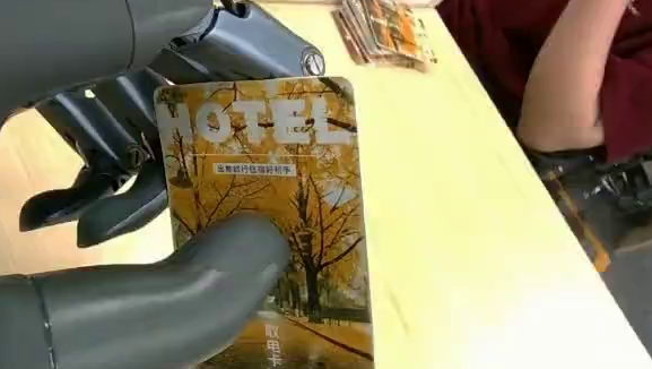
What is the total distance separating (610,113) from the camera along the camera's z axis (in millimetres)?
570

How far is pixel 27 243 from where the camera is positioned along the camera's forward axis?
0.610 ft

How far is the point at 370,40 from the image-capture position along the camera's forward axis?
0.40 m

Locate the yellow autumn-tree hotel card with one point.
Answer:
(329,231)

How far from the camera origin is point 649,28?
58.0 centimetres
